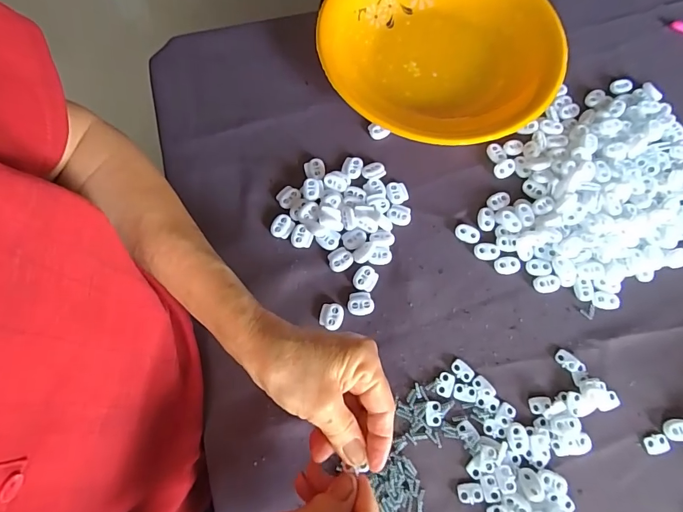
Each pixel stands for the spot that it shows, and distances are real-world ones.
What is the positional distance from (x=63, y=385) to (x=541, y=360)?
0.345m

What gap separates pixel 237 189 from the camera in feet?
1.282

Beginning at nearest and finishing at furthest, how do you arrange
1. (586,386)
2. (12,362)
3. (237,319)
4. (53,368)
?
(12,362)
(53,368)
(237,319)
(586,386)

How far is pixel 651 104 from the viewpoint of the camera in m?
0.424

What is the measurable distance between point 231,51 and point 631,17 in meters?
0.460

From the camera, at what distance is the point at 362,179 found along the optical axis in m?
0.394

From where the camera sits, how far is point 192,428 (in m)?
0.328

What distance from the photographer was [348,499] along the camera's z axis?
0.265 meters

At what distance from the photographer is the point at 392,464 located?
0.327 m

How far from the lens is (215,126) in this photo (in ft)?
1.344

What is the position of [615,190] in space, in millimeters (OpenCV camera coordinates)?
(254, -62, 382)

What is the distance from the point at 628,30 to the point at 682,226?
245 mm

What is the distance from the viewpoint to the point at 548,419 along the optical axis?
34.0cm

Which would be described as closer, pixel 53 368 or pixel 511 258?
pixel 53 368

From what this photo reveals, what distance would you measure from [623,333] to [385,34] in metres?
0.378

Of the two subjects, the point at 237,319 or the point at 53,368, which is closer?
the point at 53,368

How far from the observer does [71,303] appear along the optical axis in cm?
21.8

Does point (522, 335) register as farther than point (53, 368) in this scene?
Yes

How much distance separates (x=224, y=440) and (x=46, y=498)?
125mm

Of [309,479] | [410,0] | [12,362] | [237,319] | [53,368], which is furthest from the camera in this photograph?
[410,0]

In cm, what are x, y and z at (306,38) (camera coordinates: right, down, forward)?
(-3.8, -23.6, 43.4)

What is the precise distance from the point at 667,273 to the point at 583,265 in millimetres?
79

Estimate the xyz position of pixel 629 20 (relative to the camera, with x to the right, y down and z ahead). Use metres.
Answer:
(0.333, -0.273, 0.466)
